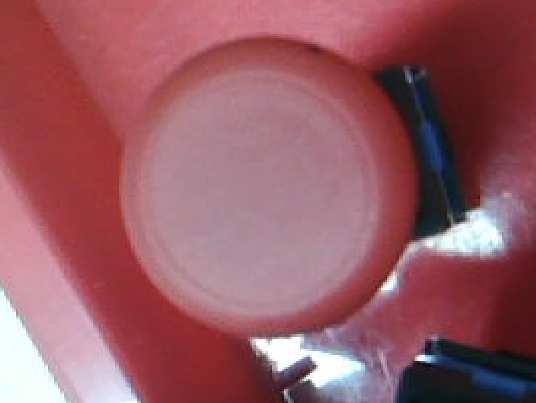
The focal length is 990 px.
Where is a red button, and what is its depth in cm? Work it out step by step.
Pixel: (271, 168)
Opposite edges: (121, 186), (416, 186)
Apparent size = 416 - 121 = 295 px
Actual size ≈ 3.8 cm
Distance from the camera = focal length × actual size / apparent size = 990 × 3.8 / 295 = 12.8 cm
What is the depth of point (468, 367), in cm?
13.1
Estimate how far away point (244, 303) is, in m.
0.12
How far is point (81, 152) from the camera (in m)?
0.19
